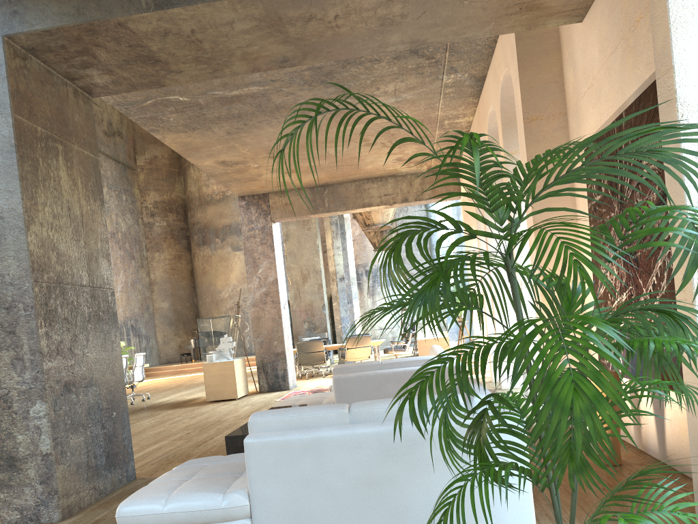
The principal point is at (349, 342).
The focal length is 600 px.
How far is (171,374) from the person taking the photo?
907 inches

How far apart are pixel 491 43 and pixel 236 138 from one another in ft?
12.1

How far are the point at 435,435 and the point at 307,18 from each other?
308 cm

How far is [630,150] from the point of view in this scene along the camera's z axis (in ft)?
5.60

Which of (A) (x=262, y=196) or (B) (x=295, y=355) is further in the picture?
(B) (x=295, y=355)

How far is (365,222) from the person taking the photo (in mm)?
15911

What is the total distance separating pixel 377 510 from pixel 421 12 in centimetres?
345

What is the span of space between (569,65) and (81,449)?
4991mm

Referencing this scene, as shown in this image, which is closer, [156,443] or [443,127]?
[156,443]

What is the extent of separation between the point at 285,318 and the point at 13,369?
26.2 ft

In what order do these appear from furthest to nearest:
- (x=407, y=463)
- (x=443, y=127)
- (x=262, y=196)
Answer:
1. (x=262, y=196)
2. (x=443, y=127)
3. (x=407, y=463)

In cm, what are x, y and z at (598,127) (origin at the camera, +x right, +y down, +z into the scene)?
(188, -163, 453)

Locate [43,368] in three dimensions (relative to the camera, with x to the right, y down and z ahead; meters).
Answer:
(-2.06, 0.17, 4.04)

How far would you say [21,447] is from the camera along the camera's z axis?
4066 millimetres

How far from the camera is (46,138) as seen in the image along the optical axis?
4.35 meters

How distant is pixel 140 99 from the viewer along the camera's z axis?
6.64m

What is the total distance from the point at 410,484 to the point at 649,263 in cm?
209

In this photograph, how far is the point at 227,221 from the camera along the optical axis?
25.4 metres

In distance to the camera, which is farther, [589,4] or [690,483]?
[589,4]

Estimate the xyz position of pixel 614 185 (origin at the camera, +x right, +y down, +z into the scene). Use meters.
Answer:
(1.84, -1.09, 4.14)

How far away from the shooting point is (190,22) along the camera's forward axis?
4.05 m

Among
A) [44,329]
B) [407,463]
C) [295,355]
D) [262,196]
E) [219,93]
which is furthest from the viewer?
[295,355]

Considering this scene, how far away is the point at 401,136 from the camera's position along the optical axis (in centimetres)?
893
